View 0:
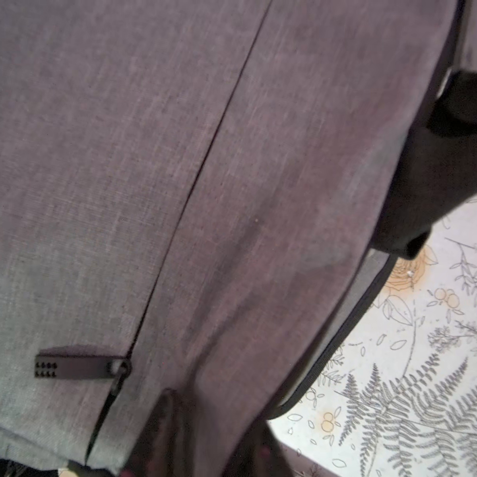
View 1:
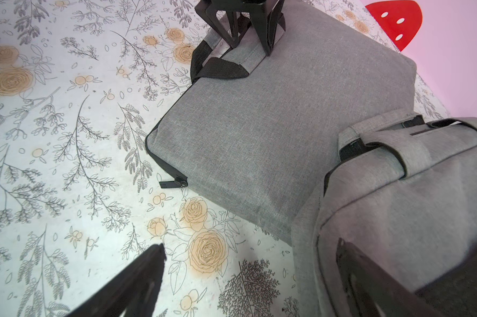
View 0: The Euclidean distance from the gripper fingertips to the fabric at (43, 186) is 9.5 centimeters.
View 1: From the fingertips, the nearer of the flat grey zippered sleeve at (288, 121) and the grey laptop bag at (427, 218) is the grey laptop bag.
